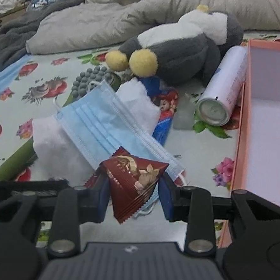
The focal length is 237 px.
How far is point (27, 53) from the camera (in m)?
0.759
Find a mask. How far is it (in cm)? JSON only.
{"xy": [106, 129], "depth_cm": 31.8}
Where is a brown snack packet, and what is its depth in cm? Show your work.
Position in the image: (133, 183)
Edge pixels: (100, 169), (149, 197)
Size in pixels = sqrt((149 - 100)**2 + (197 - 169)**2) = 56 px
True size ~ 3.3 cm
Distance = focal length * true size / size in pixels = 237 * 3.3 / 56 = 14.0 cm
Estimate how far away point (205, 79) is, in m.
0.439
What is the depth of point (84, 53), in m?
0.656
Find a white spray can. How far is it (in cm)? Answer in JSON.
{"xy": [220, 90], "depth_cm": 35.1}
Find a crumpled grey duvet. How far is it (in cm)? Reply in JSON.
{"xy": [192, 1], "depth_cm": 58.3}
